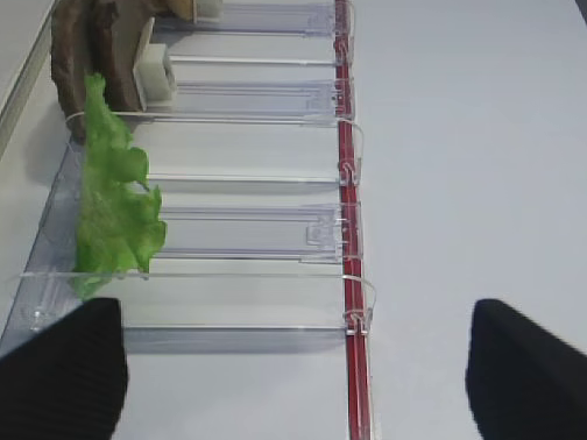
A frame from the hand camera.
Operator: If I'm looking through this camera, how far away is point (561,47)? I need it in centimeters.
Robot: 44.8 centimeters
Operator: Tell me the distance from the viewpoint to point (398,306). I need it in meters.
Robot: 0.315 meters
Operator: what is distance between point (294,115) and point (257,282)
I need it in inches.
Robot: 5.4 inches
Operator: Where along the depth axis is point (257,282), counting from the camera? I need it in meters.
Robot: 0.324 meters
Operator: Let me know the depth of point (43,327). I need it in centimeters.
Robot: 30.6 centimeters
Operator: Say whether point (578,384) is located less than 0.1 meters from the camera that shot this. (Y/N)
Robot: Y
